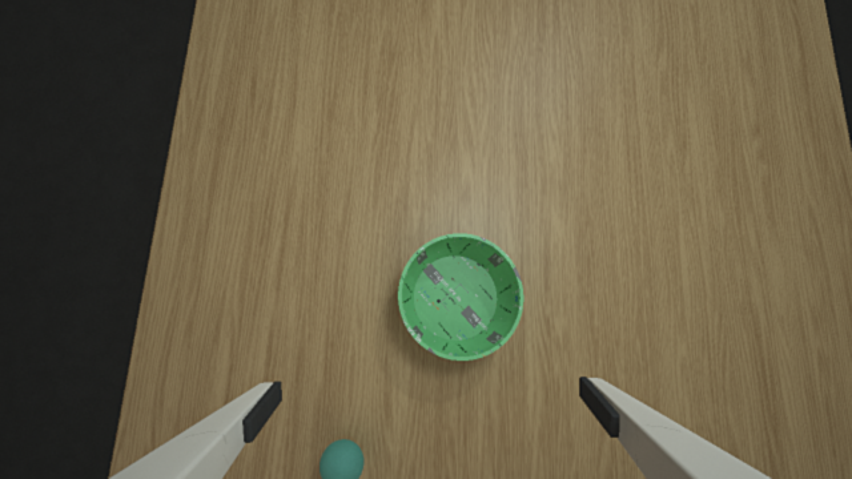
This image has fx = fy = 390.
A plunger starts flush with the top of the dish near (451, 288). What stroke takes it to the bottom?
3.8 centimetres.
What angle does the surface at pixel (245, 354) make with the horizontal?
0°.
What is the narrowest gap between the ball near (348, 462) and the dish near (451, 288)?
9.8 centimetres.
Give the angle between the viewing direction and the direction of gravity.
12°.
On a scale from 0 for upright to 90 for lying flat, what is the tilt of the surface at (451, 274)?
90°.
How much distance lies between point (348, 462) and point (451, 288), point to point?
16.7 centimetres.
